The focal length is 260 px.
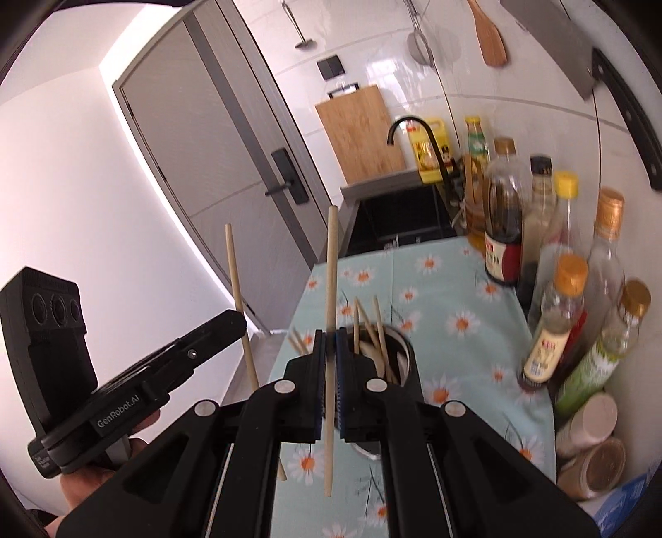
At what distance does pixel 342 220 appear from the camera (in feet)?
2.915

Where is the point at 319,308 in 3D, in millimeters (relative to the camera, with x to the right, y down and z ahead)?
(-20, 73, 552)

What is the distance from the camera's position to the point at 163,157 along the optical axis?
109.1cm

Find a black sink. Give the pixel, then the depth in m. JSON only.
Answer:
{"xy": [397, 219], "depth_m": 0.976}

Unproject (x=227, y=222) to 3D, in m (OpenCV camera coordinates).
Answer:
(-0.559, -0.293, 1.311)

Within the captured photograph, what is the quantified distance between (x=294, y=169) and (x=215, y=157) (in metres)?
0.429

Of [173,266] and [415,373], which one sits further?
[173,266]

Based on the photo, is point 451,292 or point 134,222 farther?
point 134,222

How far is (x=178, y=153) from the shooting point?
3.518 feet

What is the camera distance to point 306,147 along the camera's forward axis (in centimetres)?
96.4

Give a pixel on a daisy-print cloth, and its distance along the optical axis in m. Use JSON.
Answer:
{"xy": [447, 298], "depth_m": 0.430}

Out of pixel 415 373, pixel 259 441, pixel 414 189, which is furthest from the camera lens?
pixel 414 189

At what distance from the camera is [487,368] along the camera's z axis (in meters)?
0.294

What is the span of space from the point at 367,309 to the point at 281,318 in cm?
134.7

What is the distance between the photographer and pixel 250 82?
2.641ft

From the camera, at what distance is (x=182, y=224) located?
1361mm

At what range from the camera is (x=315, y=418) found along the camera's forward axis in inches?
2.61

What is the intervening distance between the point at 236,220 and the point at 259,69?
0.795m

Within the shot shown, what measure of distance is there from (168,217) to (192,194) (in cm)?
26.0
